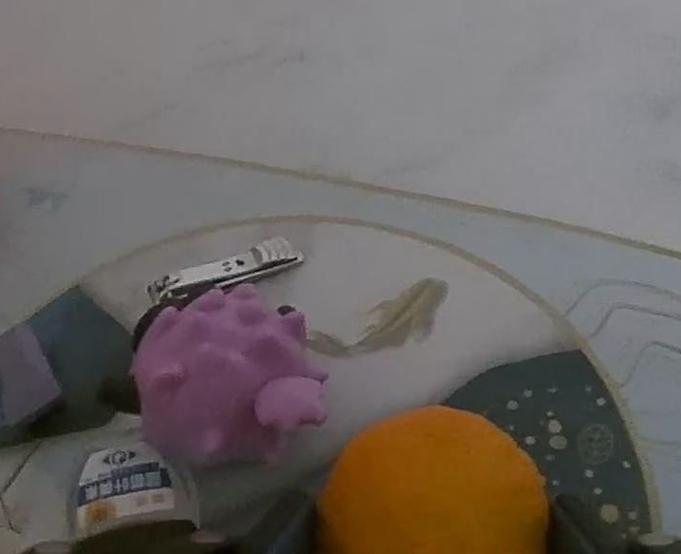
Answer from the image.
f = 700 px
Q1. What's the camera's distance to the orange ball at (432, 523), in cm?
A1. Around 12.0 centimeters.

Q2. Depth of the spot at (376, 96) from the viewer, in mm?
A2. Around 329 millimeters.

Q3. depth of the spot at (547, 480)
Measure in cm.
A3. Around 18.5 centimeters.

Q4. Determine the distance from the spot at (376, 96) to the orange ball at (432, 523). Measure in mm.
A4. Around 245 millimeters.

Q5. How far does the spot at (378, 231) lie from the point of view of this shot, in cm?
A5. Around 26.5 centimeters.

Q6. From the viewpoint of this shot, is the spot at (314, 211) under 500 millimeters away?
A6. Yes.

